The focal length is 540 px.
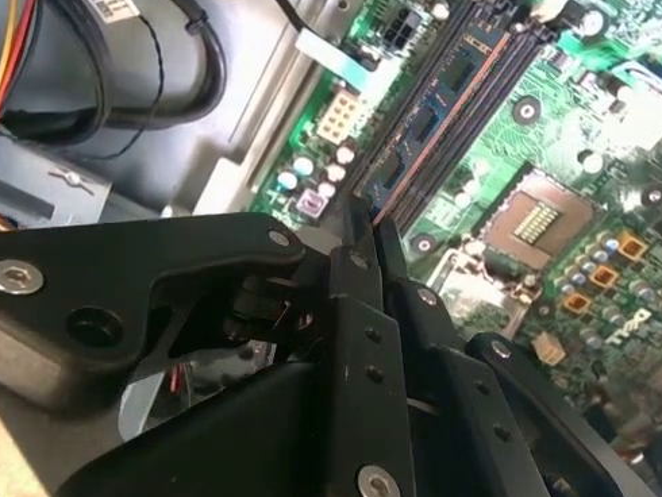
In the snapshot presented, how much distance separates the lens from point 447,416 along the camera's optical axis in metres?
0.085

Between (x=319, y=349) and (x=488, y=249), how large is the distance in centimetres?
17.2

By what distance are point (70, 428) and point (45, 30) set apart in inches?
8.09

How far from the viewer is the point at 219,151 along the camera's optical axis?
0.808 ft

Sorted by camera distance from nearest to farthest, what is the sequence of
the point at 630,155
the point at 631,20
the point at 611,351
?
the point at 631,20, the point at 630,155, the point at 611,351

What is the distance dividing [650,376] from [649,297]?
0.055m

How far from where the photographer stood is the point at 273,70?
22.6 centimetres

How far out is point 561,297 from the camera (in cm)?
26.3

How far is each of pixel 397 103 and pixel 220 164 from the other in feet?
0.270

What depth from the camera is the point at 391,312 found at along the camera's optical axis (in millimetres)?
119

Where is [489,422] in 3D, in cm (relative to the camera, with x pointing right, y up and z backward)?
(2.4, -2.6, -8.1)

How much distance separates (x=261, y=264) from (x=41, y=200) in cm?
13.4

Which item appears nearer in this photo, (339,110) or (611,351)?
(339,110)

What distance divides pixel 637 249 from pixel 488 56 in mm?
119

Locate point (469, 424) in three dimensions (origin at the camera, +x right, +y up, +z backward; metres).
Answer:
(0.021, -0.026, -0.079)

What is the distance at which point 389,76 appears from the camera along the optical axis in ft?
0.681

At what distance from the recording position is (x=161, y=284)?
8.5 centimetres

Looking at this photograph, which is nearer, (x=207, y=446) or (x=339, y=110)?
(x=207, y=446)

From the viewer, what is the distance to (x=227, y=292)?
10.5 centimetres

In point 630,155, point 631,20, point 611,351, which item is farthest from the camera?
point 611,351

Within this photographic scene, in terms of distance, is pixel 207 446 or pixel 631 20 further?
pixel 631 20

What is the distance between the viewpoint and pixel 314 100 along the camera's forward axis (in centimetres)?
21.9

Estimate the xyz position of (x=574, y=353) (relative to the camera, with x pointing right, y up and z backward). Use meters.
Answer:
(0.130, -0.056, -0.282)
